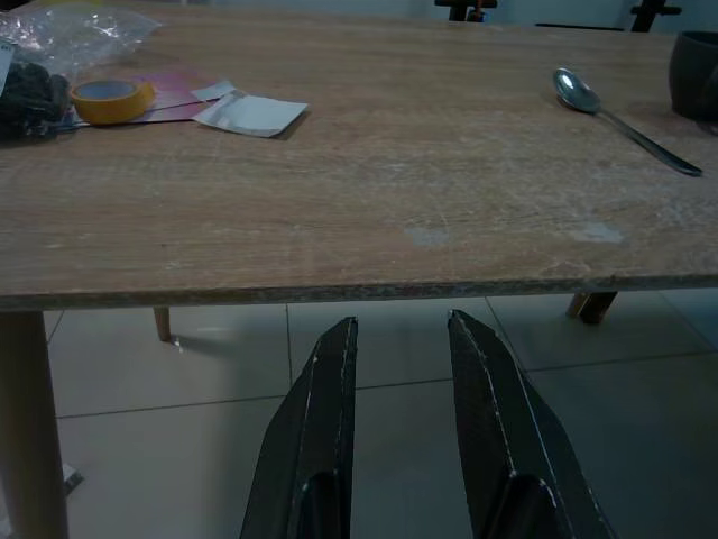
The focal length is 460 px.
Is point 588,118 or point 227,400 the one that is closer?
point 588,118

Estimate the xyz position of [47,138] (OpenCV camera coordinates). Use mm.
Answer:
(-221, -92, 315)

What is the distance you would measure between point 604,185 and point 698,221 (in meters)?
0.061

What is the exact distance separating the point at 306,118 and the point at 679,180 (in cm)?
29.4

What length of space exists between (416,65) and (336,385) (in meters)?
0.544

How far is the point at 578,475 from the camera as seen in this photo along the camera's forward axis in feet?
0.215

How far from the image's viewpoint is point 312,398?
7.8 centimetres

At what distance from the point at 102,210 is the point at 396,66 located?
401 mm

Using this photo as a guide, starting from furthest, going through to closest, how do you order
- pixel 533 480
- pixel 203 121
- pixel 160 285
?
pixel 203 121 > pixel 160 285 > pixel 533 480

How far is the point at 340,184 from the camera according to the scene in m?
0.293

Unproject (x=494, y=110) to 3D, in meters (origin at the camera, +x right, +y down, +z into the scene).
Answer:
(0.126, -0.153, 0.434)

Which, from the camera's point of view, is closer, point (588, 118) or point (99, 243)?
point (99, 243)

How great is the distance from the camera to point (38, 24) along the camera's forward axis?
0.433 meters

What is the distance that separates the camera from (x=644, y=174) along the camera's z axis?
33.9cm

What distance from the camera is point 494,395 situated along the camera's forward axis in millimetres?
78

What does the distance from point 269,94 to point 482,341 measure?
393mm

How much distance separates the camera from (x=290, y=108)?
384 millimetres

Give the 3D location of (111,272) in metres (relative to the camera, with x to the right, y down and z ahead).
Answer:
(-0.118, 0.001, 0.212)

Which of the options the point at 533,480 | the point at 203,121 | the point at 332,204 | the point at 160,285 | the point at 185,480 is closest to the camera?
the point at 533,480

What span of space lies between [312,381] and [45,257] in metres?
0.198

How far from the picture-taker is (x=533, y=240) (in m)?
0.258

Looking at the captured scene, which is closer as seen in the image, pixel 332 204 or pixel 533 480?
pixel 533 480

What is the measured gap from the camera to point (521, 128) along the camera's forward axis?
39.9cm
